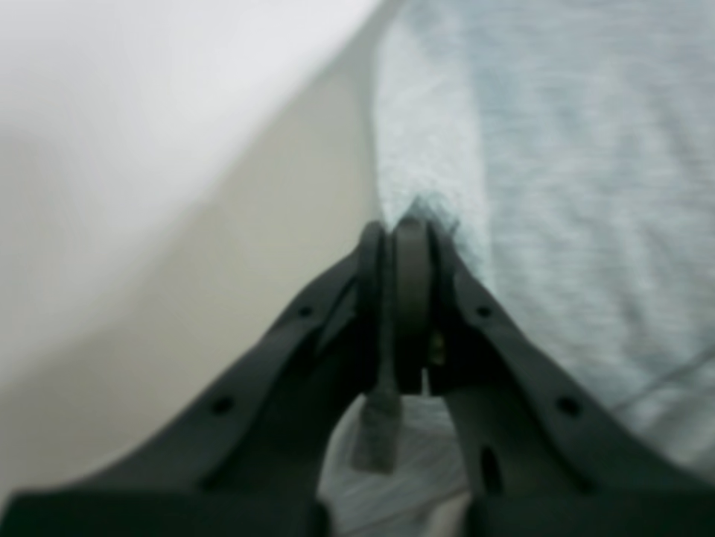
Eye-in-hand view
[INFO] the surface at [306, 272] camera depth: 0.197 m
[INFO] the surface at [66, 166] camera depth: 0.207 m
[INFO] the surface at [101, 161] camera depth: 0.205 m
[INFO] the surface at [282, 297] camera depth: 0.199 m
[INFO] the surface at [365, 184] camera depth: 0.192 m
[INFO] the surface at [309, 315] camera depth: 0.087 m
